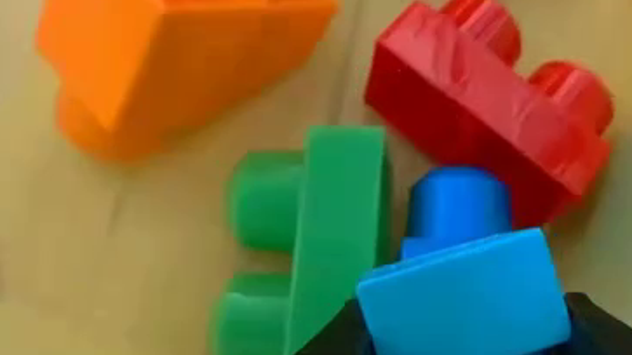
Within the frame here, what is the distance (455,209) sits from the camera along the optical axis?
130 mm

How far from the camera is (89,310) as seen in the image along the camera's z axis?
16.1 cm

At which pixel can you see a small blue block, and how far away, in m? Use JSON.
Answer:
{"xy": [463, 315], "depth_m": 0.083}

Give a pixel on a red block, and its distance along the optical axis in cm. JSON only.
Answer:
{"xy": [488, 82], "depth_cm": 13.4}

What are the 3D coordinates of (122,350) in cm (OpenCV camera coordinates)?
(-5.1, 4.7, 15.7)

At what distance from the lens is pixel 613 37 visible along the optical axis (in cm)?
17.2

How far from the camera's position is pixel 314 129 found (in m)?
0.137

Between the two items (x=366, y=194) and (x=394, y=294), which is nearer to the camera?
(x=394, y=294)

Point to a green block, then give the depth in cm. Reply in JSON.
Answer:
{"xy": [300, 244], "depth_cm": 12.9}

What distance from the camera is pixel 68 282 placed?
0.164m

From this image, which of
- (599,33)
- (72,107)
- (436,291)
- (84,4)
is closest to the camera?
(436,291)

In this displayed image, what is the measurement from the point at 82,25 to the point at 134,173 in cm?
5.1

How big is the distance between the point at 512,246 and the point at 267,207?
0.072 metres

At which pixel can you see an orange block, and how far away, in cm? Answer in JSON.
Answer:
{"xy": [166, 16], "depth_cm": 12.1}

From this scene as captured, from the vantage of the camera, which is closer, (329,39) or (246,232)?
(246,232)

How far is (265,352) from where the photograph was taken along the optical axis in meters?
0.133

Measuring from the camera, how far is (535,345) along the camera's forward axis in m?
0.082

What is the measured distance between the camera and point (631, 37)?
6.68 inches

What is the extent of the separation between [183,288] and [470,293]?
0.322 feet

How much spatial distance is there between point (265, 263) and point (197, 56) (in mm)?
57

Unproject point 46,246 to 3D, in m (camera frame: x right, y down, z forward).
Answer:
(-0.073, 0.019, 0.167)
